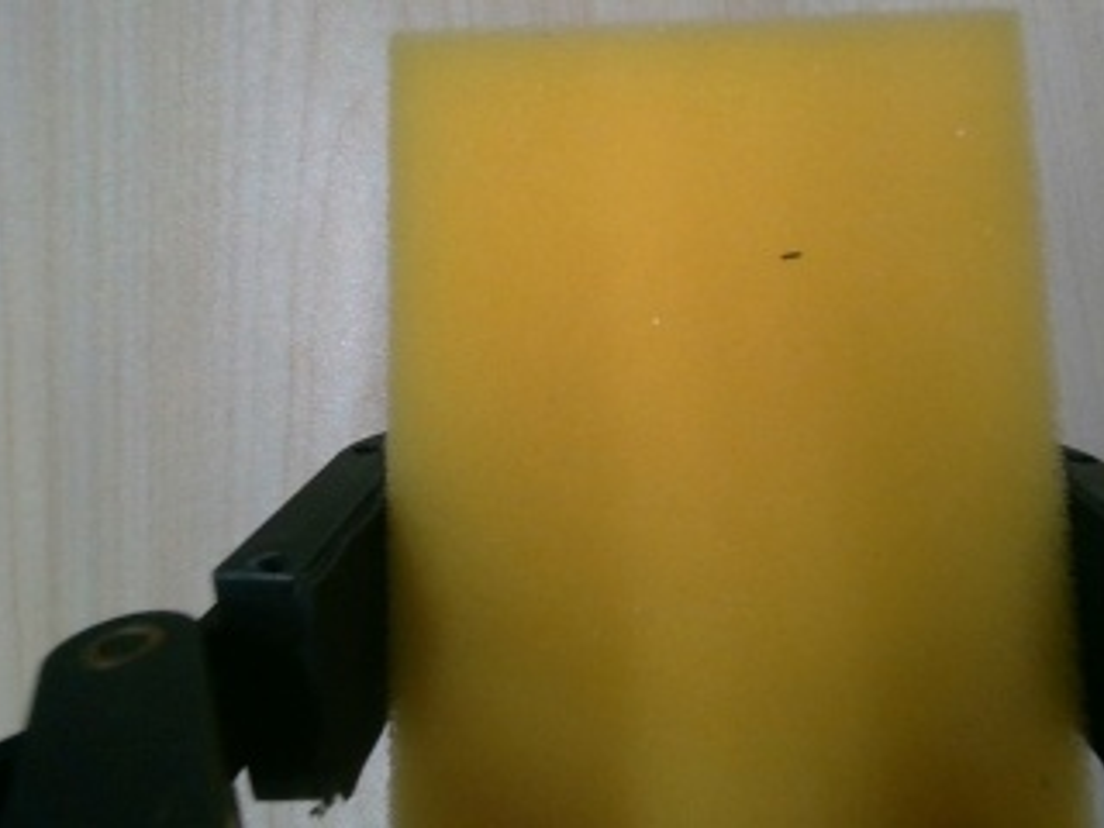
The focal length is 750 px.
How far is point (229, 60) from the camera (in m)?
0.119
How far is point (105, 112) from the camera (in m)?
0.118
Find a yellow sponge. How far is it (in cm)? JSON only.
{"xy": [733, 629], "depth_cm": 6.5}
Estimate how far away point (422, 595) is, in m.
0.068
